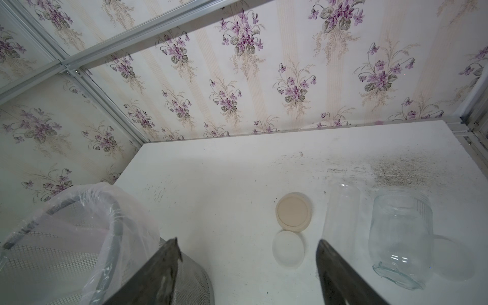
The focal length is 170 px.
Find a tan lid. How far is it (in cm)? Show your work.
Pixel: (293, 208)
Opposite edges: (275, 212), (311, 212)
Apparent span = 311 - 275 = 36 px
True span ≈ 8.1 cm
Distance from the camera = focal length * true span / apparent span = 170 * 8.1 / 36 = 38.2 cm
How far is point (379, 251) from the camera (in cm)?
31.4
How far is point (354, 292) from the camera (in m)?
0.06
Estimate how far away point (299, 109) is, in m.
0.58
